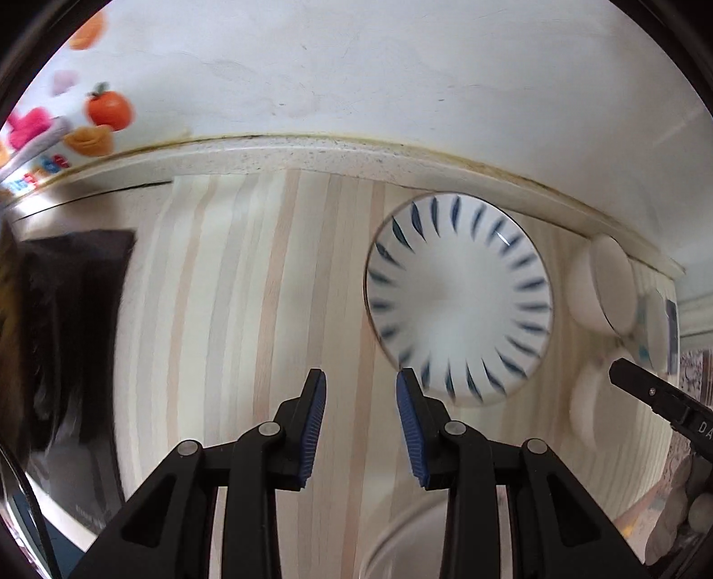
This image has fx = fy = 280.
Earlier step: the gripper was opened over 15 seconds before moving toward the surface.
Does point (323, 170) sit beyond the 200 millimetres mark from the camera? Yes
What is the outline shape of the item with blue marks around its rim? round
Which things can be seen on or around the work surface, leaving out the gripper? plate, white bowls or cups, striped covering, wall stickers, shiny black item
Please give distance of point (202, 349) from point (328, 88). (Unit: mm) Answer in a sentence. The distance of point (202, 349) from point (328, 88) is about 242 millimetres.
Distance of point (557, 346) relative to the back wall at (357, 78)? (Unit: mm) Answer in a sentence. The vector from the back wall at (357, 78) to point (557, 346) has a length of 327 millimetres.
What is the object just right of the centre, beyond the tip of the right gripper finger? a plate
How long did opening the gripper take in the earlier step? 15 seconds
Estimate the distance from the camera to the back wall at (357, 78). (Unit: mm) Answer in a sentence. The range from the camera to the back wall at (357, 78) is 172 millimetres.
